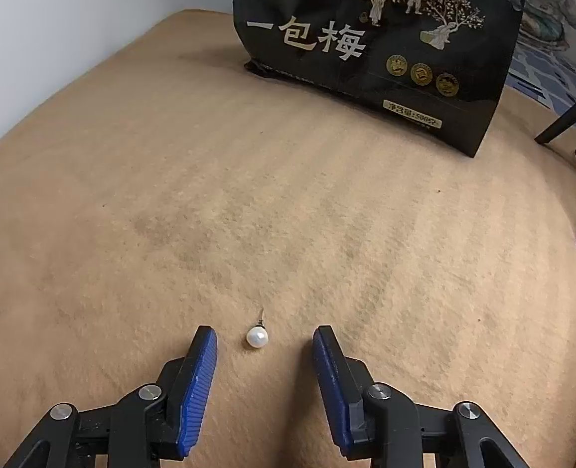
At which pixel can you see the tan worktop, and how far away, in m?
[172, 223], 0.161 m

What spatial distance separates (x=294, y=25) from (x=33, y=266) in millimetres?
265

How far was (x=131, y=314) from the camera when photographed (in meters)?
0.129

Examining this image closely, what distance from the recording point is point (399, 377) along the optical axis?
0.112m

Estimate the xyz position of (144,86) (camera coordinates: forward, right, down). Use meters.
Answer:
(0.268, -0.145, -0.156)

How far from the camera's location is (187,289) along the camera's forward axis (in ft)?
0.450

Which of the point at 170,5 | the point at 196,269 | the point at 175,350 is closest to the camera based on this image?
the point at 175,350

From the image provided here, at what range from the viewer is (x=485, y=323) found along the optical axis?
4.85 inches

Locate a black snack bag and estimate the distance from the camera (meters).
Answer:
(376, 34), 0.184 meters

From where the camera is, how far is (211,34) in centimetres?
35.6

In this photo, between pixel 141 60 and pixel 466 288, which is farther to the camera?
pixel 141 60

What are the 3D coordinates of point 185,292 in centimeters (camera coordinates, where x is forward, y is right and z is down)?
(13.6, -4.8, 2.7)

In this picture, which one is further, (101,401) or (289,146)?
(289,146)

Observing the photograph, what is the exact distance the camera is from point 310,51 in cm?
22.0

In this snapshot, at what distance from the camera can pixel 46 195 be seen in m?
0.182

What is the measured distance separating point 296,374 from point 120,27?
51.5cm

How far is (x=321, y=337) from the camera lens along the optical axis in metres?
0.109

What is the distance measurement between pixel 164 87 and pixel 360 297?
26.6cm

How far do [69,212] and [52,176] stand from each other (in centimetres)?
6.1
